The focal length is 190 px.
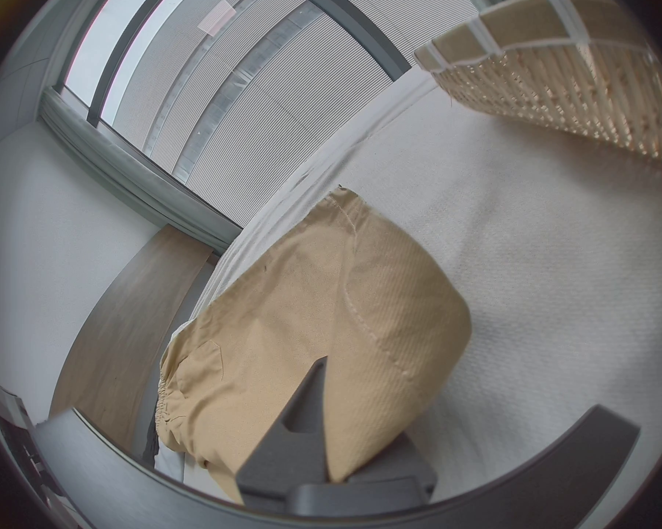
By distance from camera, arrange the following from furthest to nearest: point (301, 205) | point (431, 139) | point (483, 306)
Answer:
point (301, 205)
point (431, 139)
point (483, 306)

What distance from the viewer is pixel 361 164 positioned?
0.787ft

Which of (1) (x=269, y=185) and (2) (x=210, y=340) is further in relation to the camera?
(1) (x=269, y=185)

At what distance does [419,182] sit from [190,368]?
1.139 ft

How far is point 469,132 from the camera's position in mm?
111

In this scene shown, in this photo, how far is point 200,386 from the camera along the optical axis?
188mm

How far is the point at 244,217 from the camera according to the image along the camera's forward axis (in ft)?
3.863

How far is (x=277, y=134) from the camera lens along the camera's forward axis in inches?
34.56

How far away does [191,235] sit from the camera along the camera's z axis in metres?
1.113

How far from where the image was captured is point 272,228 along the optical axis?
1.325ft

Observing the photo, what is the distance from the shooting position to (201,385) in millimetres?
188

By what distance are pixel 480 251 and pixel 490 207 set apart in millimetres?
27

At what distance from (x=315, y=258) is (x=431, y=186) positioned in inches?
4.26

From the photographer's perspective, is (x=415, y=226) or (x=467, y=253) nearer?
(x=467, y=253)

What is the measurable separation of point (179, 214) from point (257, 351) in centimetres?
129.5

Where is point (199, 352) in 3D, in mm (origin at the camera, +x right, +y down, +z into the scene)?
(-186, 125, 222)

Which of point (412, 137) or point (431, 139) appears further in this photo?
point (412, 137)

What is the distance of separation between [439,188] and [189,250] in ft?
4.610

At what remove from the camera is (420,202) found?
117 millimetres

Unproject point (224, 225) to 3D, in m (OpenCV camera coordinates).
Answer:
(-0.703, -0.256, 1.137)

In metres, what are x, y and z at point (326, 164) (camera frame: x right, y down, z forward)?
(-0.011, -0.225, 0.396)

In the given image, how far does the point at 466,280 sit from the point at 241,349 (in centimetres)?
20.3

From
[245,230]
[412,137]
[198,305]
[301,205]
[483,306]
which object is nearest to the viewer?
[483,306]
